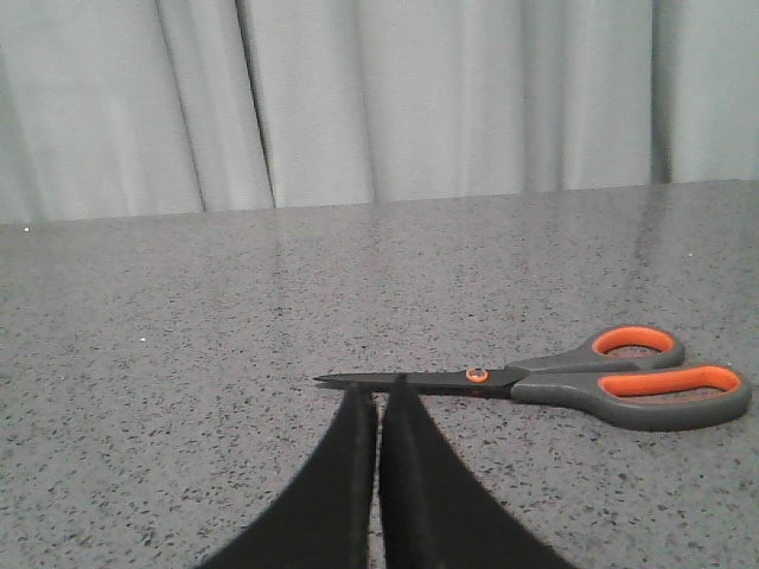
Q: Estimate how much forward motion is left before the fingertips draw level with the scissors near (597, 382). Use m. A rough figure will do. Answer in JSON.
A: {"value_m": 0.14}
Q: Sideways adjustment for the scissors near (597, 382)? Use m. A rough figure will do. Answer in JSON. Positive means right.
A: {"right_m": 0.10}
